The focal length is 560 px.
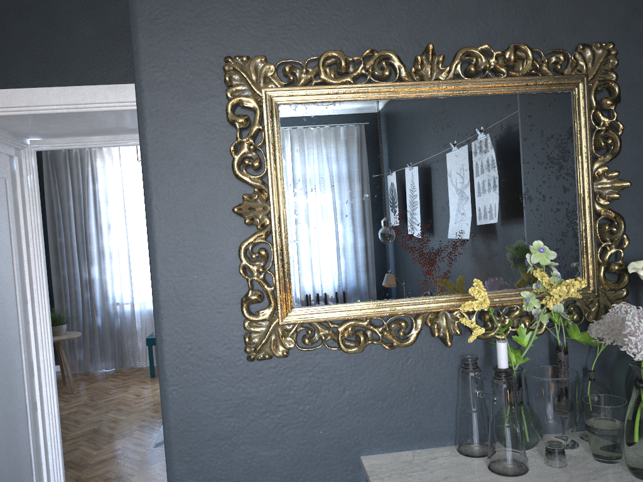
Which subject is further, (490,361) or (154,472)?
(154,472)

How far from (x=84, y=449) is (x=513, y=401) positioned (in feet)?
13.0

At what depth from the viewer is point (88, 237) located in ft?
22.5

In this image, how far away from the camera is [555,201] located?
1.50m

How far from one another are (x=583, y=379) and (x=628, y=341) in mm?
429

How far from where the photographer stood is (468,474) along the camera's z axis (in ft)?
4.38

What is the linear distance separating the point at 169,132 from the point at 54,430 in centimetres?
273

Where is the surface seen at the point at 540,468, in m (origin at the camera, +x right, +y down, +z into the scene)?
(0.53, 0.53, 1.34)

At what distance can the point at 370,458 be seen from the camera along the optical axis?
1.46 meters

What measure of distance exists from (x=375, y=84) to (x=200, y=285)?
2.23ft

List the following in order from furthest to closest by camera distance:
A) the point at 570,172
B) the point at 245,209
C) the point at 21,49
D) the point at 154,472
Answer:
the point at 154,472
the point at 21,49
the point at 570,172
the point at 245,209

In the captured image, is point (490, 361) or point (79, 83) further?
point (79, 83)

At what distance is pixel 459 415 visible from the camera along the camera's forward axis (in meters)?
1.45

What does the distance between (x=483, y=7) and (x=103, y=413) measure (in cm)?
497

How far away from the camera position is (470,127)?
4.80 ft

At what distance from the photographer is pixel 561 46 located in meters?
1.50

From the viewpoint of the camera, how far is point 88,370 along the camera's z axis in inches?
272

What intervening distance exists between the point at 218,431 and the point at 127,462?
3.01 metres

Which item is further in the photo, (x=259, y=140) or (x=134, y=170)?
(x=134, y=170)

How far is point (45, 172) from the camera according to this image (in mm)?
6783

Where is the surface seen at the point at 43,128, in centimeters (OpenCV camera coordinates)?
(-151, -66, 302)

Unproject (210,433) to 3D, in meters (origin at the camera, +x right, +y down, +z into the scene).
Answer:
(-0.29, 0.48, 1.44)

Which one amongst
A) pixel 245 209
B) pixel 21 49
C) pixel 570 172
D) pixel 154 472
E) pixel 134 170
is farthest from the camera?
pixel 134 170
